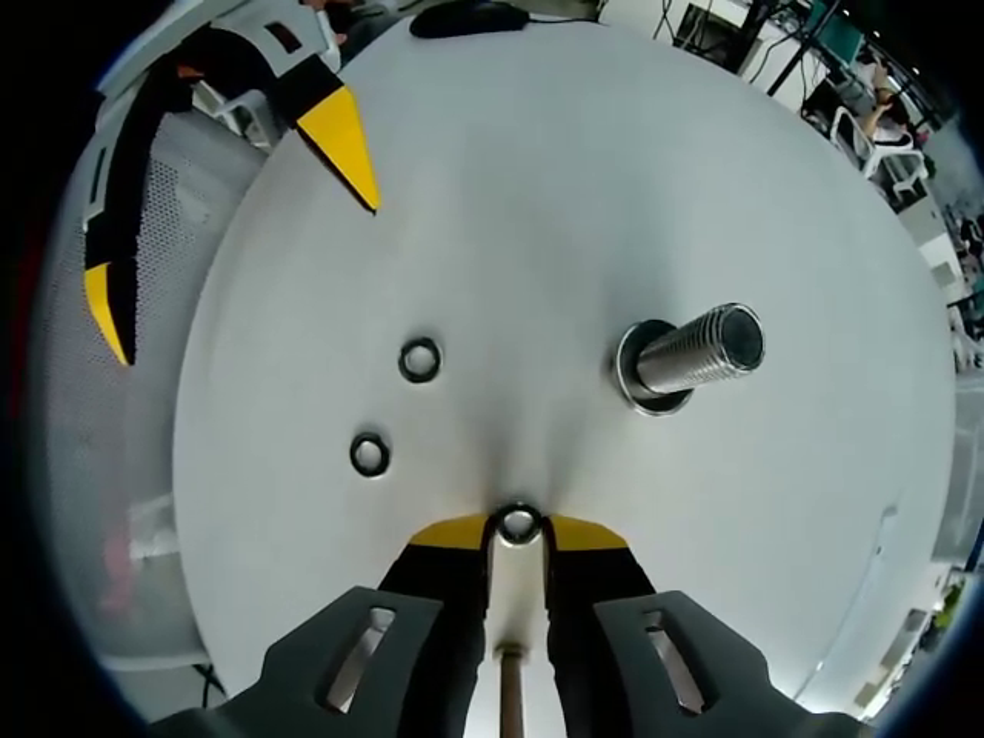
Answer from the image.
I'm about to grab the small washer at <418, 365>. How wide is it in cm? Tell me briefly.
About 2 cm, judging by the image.
